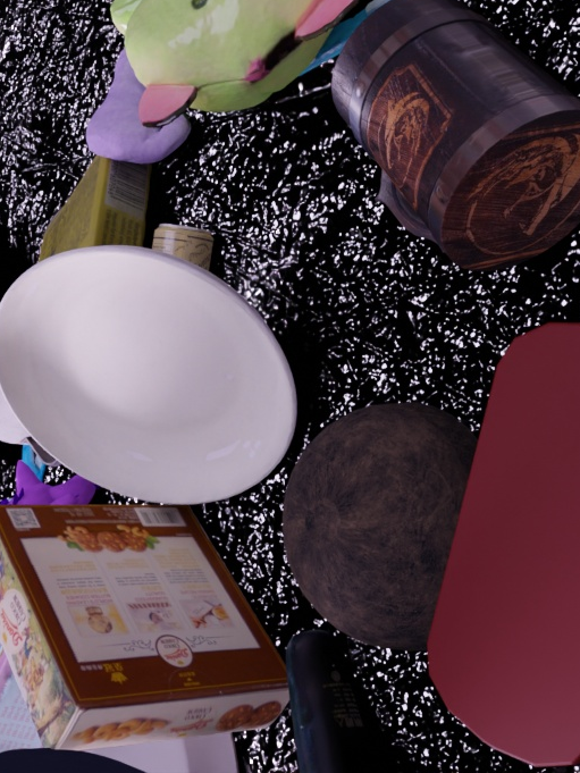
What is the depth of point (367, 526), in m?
0.47
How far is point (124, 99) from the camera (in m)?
0.68
